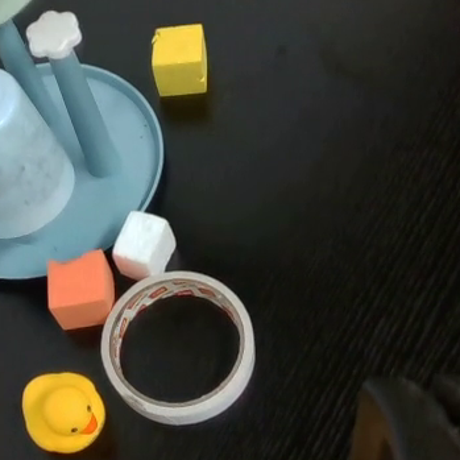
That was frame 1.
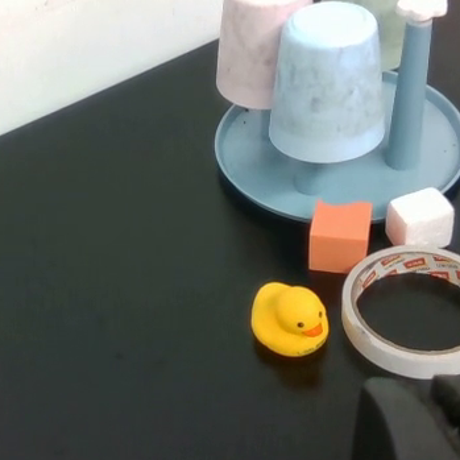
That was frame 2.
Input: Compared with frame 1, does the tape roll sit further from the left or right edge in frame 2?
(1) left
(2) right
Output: 1
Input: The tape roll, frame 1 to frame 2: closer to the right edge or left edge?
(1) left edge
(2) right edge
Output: 2
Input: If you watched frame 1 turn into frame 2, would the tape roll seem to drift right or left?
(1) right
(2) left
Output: 1
